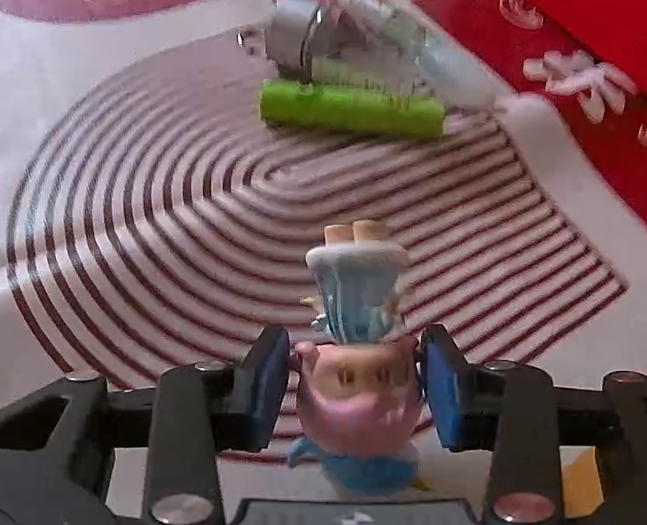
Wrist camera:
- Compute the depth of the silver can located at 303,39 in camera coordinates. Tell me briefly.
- 249 millimeters.
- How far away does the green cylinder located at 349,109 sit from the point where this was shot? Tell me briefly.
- I'd estimate 239 millimeters.
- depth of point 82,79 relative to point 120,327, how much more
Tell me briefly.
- It's 73 millimeters deeper.
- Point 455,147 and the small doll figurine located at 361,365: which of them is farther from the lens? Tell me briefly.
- Point 455,147.
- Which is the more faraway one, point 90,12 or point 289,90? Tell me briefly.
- Point 90,12 is farther.
